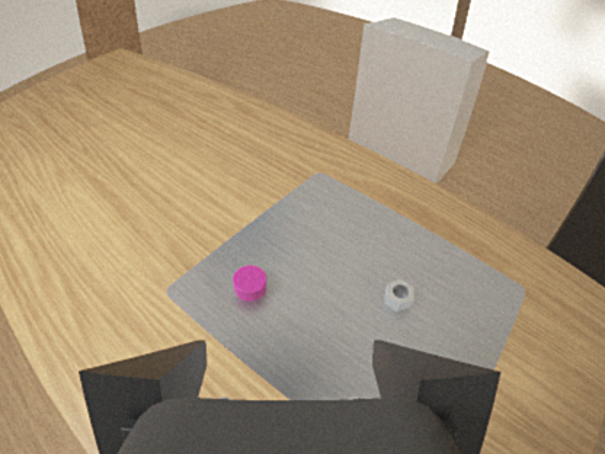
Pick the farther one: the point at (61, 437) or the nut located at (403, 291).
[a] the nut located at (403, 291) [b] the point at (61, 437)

[b] the point at (61, 437)

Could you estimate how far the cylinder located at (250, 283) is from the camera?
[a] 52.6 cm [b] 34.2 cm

[a] 52.6 cm

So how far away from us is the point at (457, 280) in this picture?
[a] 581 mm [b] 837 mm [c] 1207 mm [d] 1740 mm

[a] 581 mm

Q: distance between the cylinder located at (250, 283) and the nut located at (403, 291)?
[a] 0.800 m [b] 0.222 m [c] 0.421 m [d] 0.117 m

[b] 0.222 m

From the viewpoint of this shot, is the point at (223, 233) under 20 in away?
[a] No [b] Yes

[a] No

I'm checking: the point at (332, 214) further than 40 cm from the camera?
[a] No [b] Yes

[b] Yes

